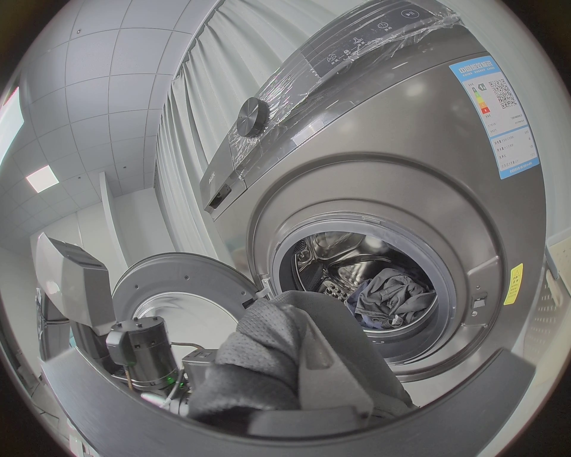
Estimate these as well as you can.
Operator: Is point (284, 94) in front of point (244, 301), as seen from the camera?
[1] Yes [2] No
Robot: 1
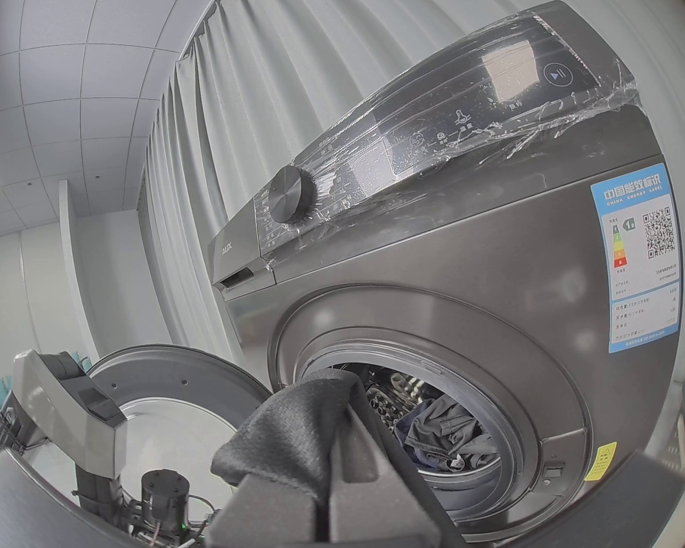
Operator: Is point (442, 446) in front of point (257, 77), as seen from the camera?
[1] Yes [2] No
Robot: 1
